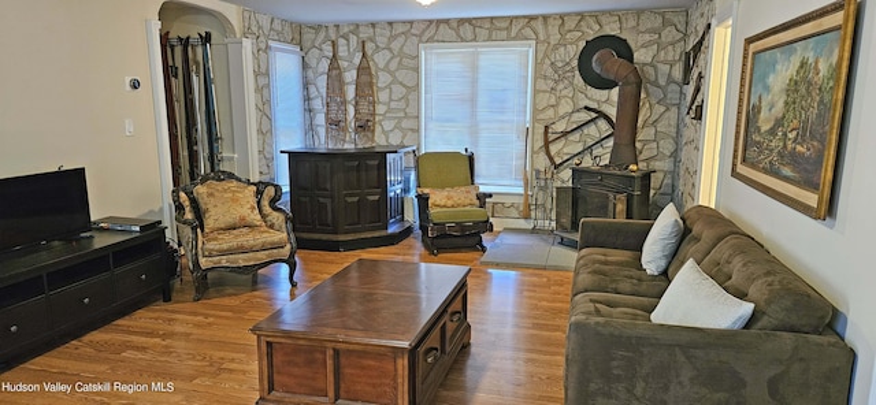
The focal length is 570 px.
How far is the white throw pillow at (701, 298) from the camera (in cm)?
205.3
